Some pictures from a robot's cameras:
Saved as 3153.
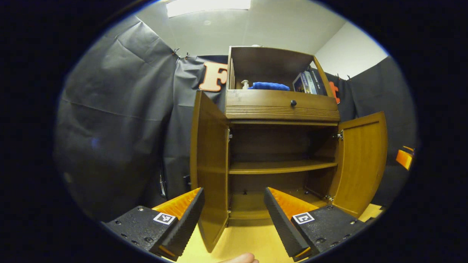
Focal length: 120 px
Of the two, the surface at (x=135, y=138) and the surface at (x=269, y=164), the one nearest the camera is the surface at (x=135, y=138).
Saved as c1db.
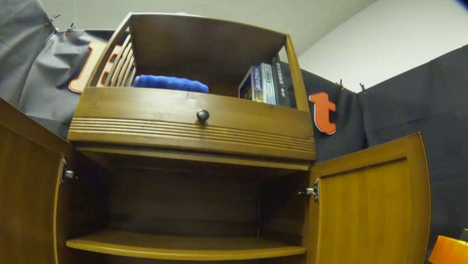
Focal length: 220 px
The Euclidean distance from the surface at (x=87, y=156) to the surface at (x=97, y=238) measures twenty-two centimetres.
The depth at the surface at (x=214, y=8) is one hundred ninety-one centimetres.
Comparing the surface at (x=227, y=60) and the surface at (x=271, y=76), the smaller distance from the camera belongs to the surface at (x=271, y=76).
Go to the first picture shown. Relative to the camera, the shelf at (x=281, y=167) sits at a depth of fifty centimetres.
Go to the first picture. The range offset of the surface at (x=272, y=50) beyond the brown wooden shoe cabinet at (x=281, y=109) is eleven centimetres.
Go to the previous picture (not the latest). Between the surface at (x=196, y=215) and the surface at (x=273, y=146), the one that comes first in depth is the surface at (x=196, y=215).
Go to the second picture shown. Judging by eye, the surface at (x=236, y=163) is forty-two centimetres from the camera.
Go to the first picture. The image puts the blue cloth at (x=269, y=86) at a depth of forty-nine centimetres.
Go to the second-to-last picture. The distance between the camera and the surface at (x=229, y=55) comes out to fifty-five centimetres.
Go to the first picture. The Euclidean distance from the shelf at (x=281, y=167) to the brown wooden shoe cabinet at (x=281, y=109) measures twenty-nine centimetres.
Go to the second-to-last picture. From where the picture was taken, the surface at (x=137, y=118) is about forty-three centimetres away.
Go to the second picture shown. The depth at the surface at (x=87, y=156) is forty-one centimetres.
